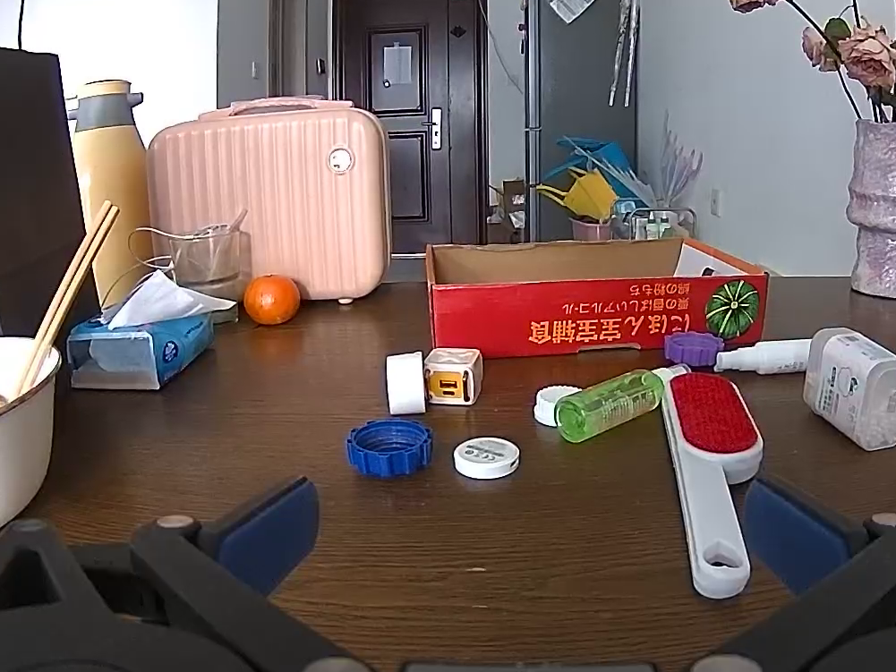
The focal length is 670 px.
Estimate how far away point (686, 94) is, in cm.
246.4
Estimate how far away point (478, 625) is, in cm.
27.0
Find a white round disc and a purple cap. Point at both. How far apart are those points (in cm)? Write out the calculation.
White round disc: pixel (483, 459), depth ≈ 40.4 cm
Purple cap: pixel (689, 349), depth ≈ 57.0 cm
Gap across the image ≈ 17.6 cm
Depth gap = 57.0 − 40.4 = 16.6 cm
Straight-line distance = √(gap across the image² + depth gap²) = √(17.6² + 16.6²) = 24.2 cm
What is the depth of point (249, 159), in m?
0.727
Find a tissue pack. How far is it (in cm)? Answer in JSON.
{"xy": [140, 343], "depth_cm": 50.5}
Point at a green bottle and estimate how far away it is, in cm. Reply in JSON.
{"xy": [608, 406], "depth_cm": 44.8}
